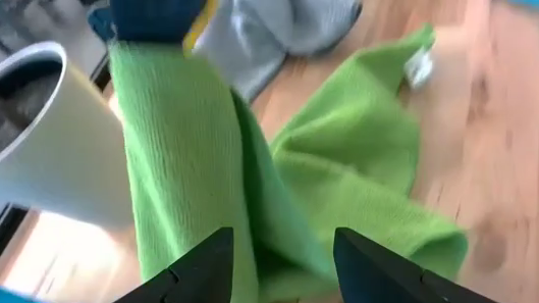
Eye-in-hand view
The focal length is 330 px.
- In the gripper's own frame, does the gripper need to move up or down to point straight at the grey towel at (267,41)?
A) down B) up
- B
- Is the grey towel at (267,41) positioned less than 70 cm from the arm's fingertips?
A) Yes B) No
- A
